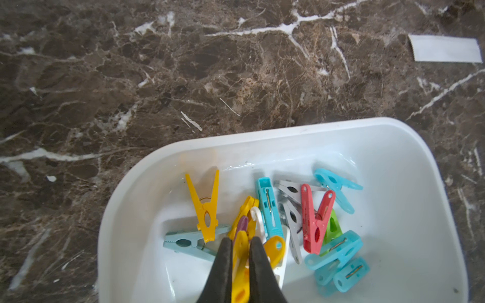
Must the end effector translate rightward to align with the box at pixel (262, 134)?
yep
Q: in the tool frame, how should the end effector translate to align with the yellow peg at pixel (240, 275)?
The offset is 0 mm to the left and 10 mm down.
How far forward along the gripper's axis does the box at pixel (262, 134) sit relative to the gripper's fingertips?
Around 39 mm to go.
Please tell me how far I should go up or down in the tool frame to center on the box at pixel (262, 134).
You need 48 mm up.
